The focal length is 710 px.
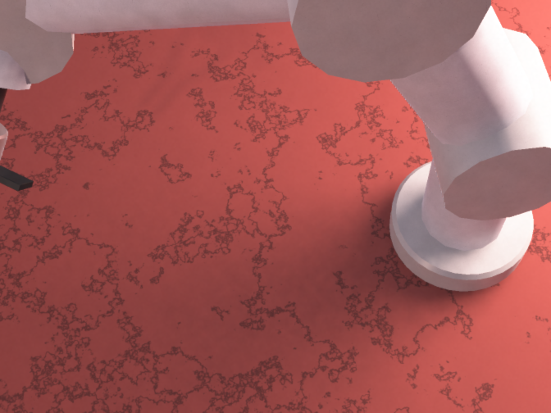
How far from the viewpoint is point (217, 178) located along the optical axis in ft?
2.536

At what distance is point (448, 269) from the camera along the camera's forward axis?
66.5cm

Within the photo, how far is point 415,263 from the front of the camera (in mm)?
681

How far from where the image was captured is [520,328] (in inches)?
26.33

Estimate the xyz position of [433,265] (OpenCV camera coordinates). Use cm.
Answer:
(14.9, 5.6, 66.8)

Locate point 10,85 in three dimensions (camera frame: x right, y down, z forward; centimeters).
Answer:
(-20.0, -9.1, 54.5)

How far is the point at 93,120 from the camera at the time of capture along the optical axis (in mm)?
822

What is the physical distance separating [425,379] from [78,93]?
50.7 cm

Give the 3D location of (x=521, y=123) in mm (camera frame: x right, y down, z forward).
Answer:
(176, -60, 507)

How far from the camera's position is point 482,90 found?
465 mm

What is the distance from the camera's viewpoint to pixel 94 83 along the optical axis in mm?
849

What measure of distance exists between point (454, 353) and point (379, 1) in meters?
0.402

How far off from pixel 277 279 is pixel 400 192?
150 mm

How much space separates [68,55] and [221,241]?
26.5 cm

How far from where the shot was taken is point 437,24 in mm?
379

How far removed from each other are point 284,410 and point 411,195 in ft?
0.792

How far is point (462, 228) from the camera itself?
0.640 m

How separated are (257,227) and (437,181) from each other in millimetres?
206
